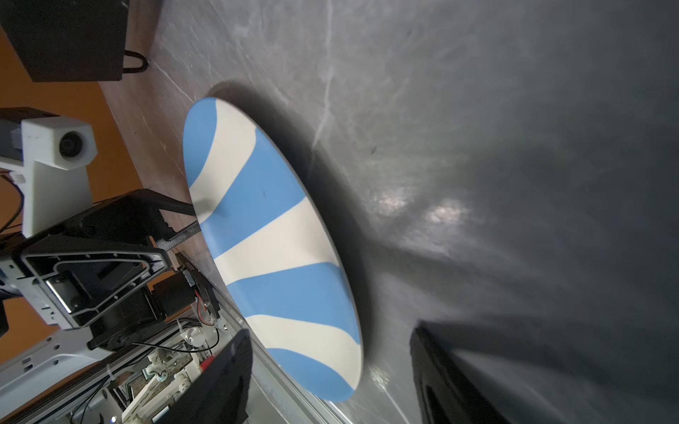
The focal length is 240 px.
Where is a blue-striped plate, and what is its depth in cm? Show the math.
Position in the image: (270, 243)
Endpoints: (198, 101), (346, 399)
Size in pixels = √((346 − 198)² + (399 − 101)²) = 333 px
True size ≈ 18.4 cm
Distance from the camera = focal length × true size / size in pixels = 240 × 18.4 / 333 = 13.3 cm
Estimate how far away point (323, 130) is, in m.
0.095
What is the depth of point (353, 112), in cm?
8.2
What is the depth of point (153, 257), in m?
0.180
